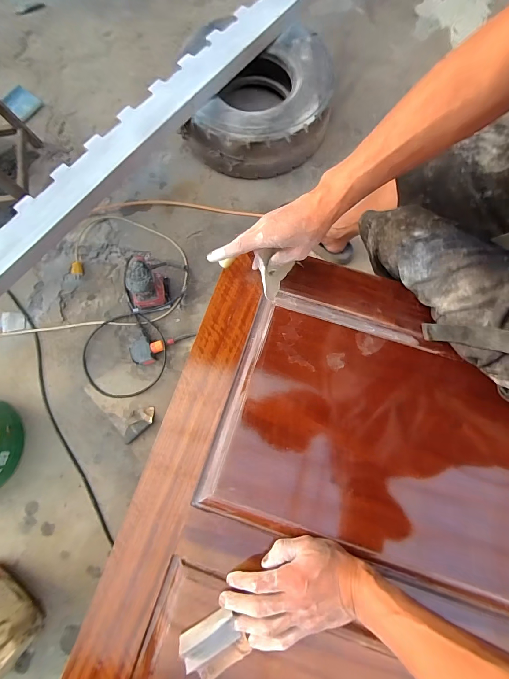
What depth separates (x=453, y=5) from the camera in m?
1.128

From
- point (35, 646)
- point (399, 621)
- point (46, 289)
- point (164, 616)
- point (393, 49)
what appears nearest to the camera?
point (399, 621)

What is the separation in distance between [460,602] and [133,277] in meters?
0.891

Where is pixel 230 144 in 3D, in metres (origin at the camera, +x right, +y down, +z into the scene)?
(-0.069, -0.576, 0.872)

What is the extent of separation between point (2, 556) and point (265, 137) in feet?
4.257

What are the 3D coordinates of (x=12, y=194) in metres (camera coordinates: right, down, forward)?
(-0.722, -0.431, 0.880)

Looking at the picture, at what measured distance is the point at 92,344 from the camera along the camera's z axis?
2.911 feet

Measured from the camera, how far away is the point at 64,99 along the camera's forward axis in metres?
1.035

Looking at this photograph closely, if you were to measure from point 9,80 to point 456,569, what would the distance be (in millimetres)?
1823

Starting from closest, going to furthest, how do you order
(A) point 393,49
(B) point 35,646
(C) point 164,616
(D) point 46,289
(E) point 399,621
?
1. (E) point 399,621
2. (C) point 164,616
3. (B) point 35,646
4. (D) point 46,289
5. (A) point 393,49

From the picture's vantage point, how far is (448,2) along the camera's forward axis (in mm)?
1140

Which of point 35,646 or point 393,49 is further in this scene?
point 393,49

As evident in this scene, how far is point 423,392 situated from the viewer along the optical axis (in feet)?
1.958

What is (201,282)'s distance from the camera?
0.934 m

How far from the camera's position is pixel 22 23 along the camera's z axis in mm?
1087

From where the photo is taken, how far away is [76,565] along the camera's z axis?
0.715 metres

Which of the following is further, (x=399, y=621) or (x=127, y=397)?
(x=127, y=397)

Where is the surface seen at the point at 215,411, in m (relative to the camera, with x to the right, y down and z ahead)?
(-0.057, 0.107, 0.435)

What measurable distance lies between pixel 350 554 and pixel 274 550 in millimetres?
96

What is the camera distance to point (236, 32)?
881mm

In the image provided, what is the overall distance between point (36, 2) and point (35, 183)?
2.518ft

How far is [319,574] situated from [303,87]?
1.175 metres

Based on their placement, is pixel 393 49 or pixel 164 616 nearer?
pixel 164 616
